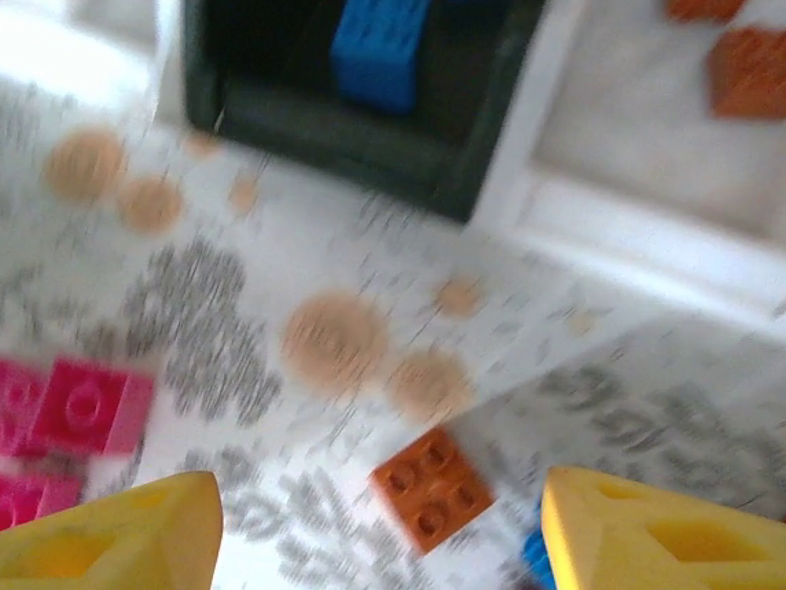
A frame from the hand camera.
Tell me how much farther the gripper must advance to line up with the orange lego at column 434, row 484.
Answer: about 6.6 centimeters
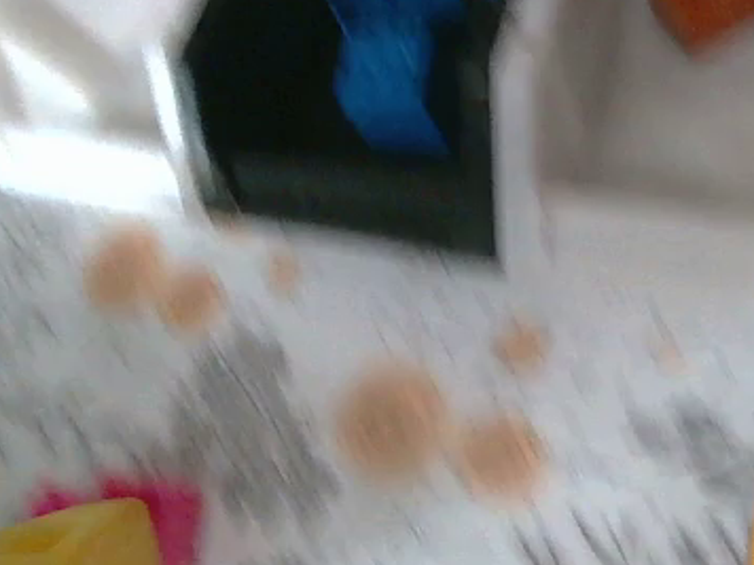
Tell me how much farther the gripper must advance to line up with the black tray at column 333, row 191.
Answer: about 19.5 centimeters
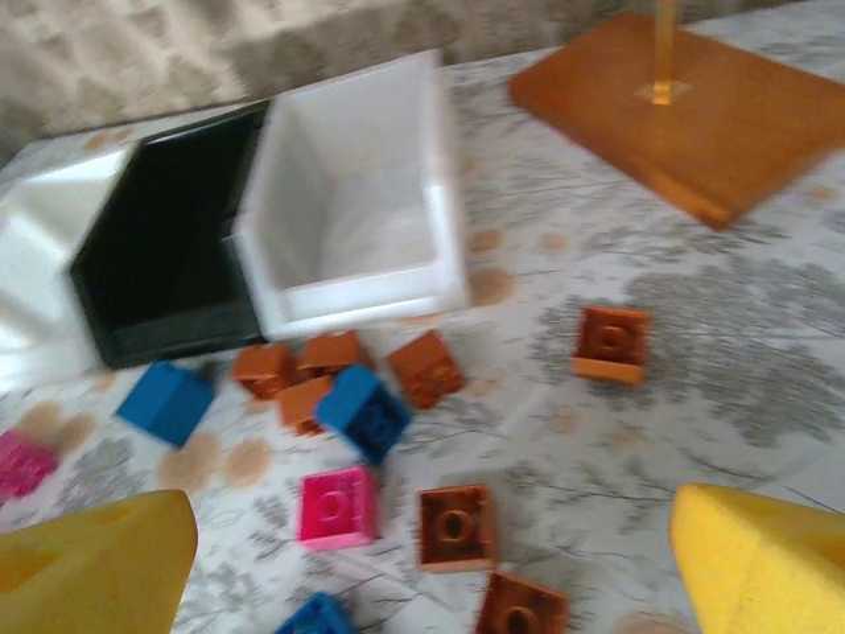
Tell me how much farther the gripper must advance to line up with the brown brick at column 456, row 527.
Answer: about 9.4 centimeters
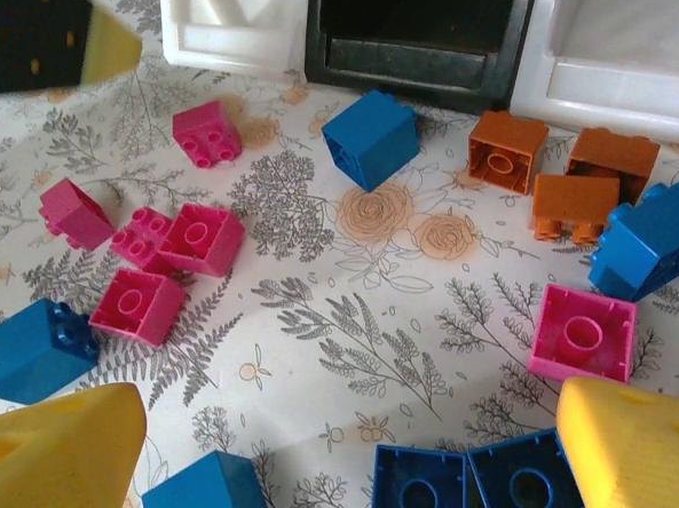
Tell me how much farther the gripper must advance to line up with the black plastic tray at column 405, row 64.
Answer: about 18.2 centimeters
